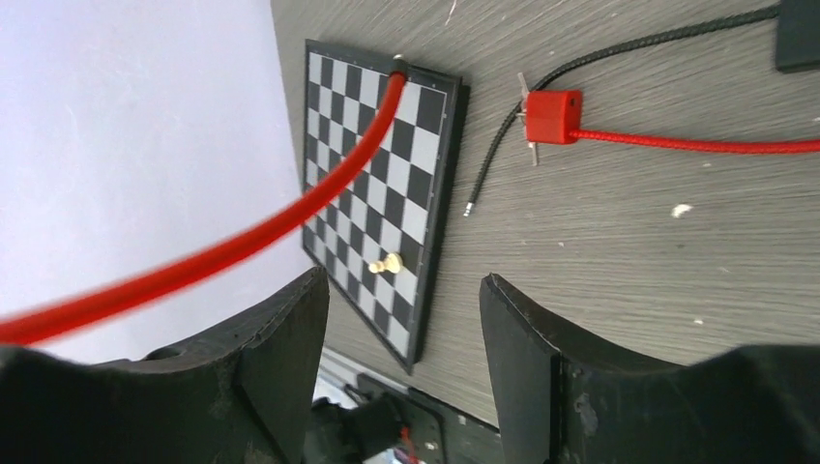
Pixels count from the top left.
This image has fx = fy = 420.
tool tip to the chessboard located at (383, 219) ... 12.1 inches.
